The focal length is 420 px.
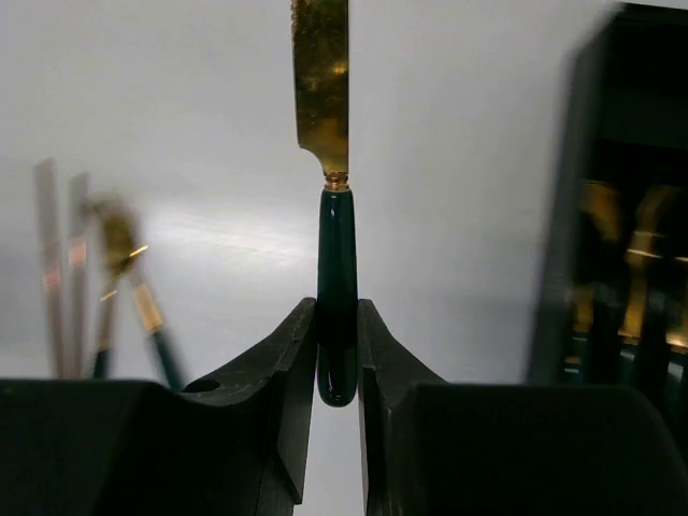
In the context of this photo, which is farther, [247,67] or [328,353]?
[247,67]

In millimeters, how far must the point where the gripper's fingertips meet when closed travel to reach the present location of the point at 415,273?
165

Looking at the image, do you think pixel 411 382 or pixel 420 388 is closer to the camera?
pixel 420 388

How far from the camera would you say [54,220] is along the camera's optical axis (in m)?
0.323

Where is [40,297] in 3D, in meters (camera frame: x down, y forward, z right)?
(0.033, 0.323, -0.242)

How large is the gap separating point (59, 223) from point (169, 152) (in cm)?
10.3

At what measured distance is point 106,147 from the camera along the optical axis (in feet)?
1.055

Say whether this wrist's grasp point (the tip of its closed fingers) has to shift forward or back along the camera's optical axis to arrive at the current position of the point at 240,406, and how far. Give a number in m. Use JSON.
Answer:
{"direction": "back", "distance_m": 0.094}

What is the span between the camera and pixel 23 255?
1.064 ft

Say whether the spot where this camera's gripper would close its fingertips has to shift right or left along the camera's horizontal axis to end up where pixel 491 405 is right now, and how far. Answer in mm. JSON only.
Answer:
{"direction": "right", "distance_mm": 17}

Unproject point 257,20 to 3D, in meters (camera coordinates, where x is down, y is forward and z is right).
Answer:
(-0.177, 0.316, -0.073)

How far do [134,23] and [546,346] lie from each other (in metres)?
0.385

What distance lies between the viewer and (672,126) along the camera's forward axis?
29.2cm

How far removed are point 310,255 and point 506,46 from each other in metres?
0.209

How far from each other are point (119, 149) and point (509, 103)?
0.965 ft

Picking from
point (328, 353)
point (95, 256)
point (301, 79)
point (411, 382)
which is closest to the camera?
point (411, 382)

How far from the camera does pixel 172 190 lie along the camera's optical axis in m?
0.318

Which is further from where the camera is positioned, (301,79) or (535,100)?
(535,100)

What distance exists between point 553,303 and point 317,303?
0.667 ft

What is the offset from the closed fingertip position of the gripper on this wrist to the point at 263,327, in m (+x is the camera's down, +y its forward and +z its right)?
(0.034, 0.163, -0.060)

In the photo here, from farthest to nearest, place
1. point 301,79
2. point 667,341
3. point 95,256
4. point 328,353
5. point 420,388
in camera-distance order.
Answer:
1. point 95,256
2. point 667,341
3. point 328,353
4. point 301,79
5. point 420,388

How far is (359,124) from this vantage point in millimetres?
310

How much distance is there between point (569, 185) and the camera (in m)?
0.282

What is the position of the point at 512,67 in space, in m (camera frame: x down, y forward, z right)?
(-0.137, 0.304, 0.115)

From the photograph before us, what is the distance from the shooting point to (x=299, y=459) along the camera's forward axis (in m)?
0.097

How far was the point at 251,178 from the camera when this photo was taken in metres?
0.315

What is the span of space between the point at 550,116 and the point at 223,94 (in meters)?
0.243
